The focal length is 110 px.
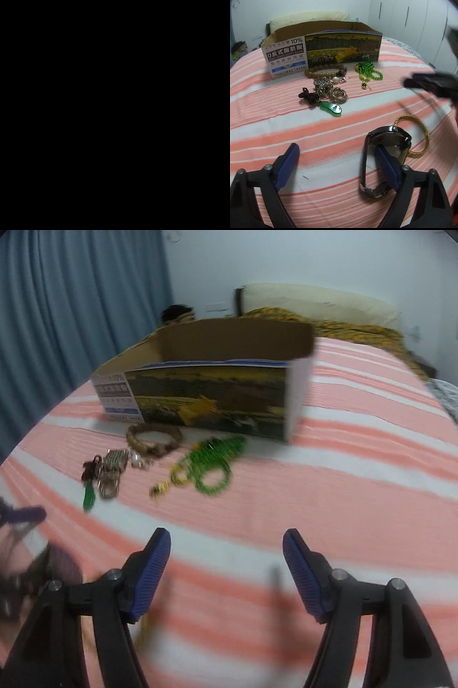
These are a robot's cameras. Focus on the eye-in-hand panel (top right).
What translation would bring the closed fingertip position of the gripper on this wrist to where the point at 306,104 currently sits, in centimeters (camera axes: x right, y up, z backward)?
(-4.7, 5.2, -2.5)

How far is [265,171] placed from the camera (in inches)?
2.24

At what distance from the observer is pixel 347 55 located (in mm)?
223

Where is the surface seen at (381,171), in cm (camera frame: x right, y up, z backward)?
(4.3, -6.3, -10.4)

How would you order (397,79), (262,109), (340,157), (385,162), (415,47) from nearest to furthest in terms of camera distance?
1. (385,162)
2. (340,157)
3. (262,109)
4. (397,79)
5. (415,47)

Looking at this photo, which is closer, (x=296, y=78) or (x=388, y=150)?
(x=388, y=150)

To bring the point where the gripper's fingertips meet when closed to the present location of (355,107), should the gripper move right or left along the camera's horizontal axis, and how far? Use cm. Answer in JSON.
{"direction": "right", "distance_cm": 2.6}

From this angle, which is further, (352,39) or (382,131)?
(352,39)

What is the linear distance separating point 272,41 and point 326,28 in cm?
19.1

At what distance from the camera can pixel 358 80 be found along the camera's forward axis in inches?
7.86

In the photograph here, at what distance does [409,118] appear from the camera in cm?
15.3

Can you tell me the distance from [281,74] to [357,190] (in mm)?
247

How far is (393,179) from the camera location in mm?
66

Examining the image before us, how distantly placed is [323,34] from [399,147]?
22.6cm

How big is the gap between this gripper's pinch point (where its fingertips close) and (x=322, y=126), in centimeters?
2.9

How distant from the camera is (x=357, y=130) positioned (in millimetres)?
135

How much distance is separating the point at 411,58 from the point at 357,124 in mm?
433

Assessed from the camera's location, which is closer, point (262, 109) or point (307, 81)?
point (262, 109)

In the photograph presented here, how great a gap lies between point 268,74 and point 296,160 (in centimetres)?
22.8

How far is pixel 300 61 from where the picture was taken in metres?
0.193

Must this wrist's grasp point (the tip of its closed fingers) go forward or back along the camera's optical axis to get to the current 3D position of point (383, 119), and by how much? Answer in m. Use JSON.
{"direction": "forward", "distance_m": 0.019}

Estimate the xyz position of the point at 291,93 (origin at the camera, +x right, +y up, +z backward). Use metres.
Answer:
(-0.089, 0.036, -0.168)

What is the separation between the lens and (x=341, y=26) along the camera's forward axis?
30.4 centimetres

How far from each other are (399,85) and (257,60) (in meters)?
0.471

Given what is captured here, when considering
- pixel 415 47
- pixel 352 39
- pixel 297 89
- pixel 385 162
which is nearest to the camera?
pixel 385 162

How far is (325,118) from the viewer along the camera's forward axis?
142 mm

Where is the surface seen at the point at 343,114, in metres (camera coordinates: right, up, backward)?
(0.000, 0.000, -0.149)
